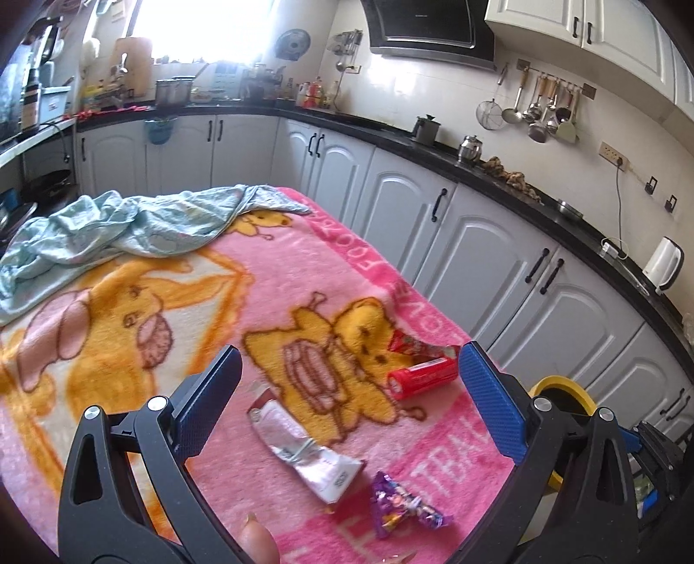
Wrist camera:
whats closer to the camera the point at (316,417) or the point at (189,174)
point at (316,417)
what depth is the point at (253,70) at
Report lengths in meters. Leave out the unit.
1.498
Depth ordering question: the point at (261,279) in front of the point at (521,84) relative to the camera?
Yes.
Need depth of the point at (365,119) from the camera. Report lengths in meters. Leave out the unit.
1.313
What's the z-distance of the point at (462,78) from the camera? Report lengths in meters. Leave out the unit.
1.089
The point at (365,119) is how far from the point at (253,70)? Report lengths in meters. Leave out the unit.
1.082
